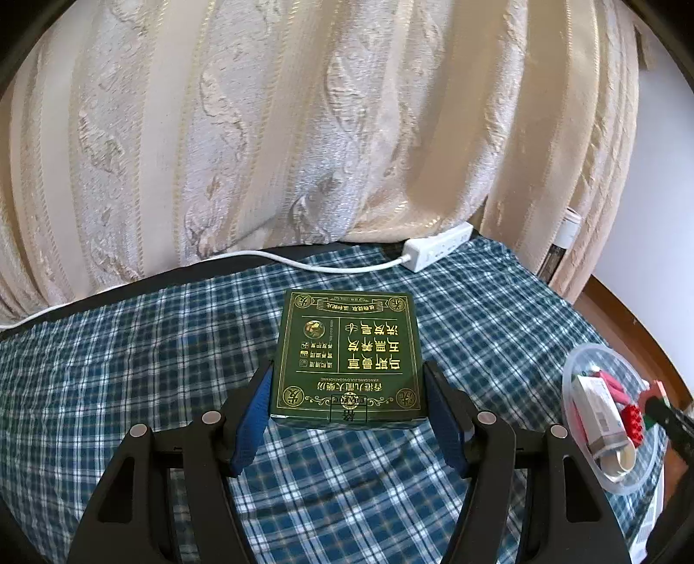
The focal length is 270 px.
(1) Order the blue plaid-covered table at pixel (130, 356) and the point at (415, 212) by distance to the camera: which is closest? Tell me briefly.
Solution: The blue plaid-covered table at pixel (130, 356) sits closer.
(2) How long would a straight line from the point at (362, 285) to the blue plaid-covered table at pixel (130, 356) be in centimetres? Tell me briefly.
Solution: They're about 31.6 cm apart.
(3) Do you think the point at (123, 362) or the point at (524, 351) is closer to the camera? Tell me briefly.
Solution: The point at (123, 362) sits closer.
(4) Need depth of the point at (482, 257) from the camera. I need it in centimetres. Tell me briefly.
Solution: That's 45.8 cm.
